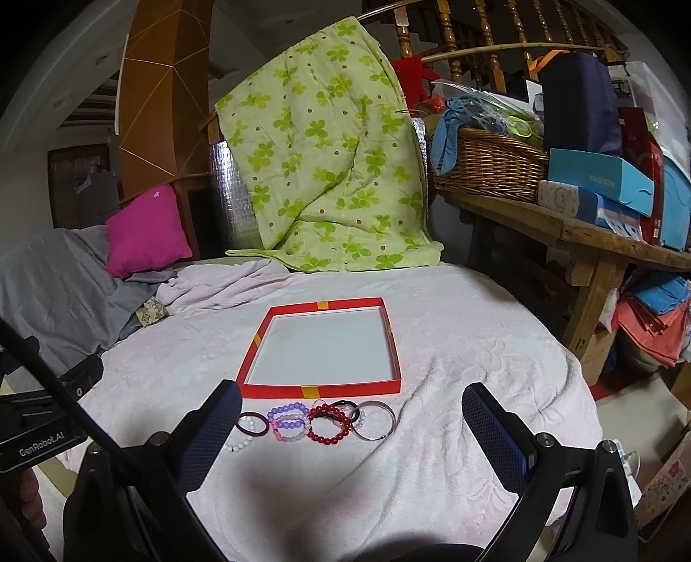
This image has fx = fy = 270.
In this image, the red tray at [320, 391] is behind the point at [421, 458] by roughly 9.6 centimetres.
From where the picture was taken, the point at [504, 104] is about 54.4 centimetres away.
The point at [438, 167] lies at roughly 70.0 centimetres from the camera.
